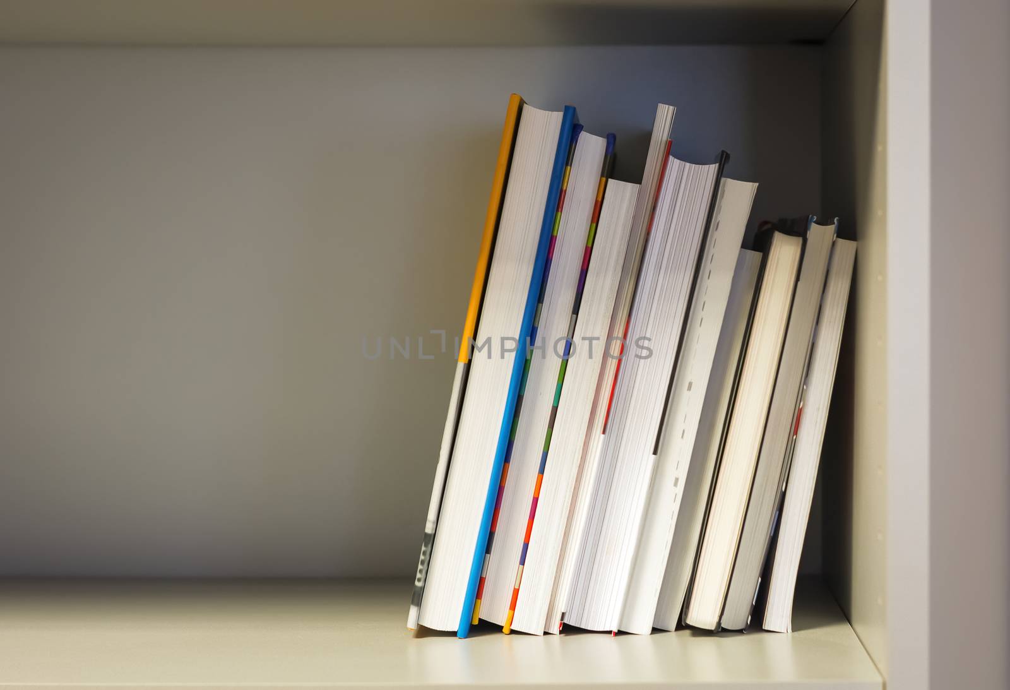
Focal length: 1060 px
Query: In the actual world, the book at (495, 367) is how far from the point at (3, 488)?
Result: roughly 34.1cm
Query: In the actual world, the point at (573, 416) is how far from the point at (357, 368)?
Result: roughly 17.2cm
Query: Guess how far the book at (495, 367) is from the lens.
Result: roughly 53.7cm
Query: Depth of the point at (573, 416) from the viewer?
Result: roughly 54.1cm
Query: Estimate depth: the point at (3, 488).
Result: roughly 65.9cm
Query: quick q: the point at (58, 533) under 120cm from the cam? Yes or no?
Result: yes
